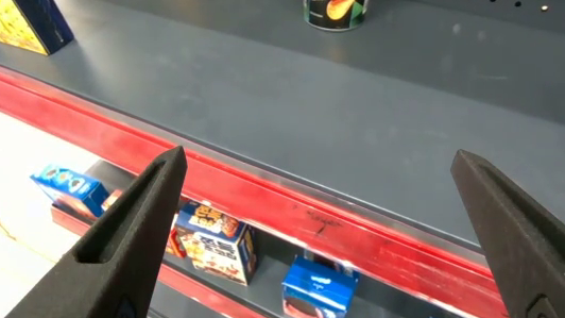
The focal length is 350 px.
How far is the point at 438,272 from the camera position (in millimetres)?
253

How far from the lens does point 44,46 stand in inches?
13.90

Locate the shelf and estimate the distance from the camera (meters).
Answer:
[405, 117], 0.310 meters

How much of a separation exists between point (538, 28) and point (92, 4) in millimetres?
518

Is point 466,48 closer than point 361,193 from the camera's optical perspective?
No

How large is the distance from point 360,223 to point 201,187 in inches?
5.58

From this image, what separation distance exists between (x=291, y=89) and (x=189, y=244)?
329mm

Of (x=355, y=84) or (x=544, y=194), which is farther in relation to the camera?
(x=355, y=84)

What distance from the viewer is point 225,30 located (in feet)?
1.301

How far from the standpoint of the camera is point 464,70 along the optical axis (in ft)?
1.152

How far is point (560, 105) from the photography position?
31.9 cm

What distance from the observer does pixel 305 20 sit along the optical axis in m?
0.407

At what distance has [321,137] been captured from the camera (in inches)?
11.64

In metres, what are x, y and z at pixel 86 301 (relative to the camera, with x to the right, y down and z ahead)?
(-0.038, 0.028, 0.069)

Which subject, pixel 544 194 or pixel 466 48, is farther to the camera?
pixel 466 48

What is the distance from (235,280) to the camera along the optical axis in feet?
1.908

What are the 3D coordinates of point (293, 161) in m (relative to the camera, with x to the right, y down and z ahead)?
(0.009, 0.002, 0.280)

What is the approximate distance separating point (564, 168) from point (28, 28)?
1.611 feet
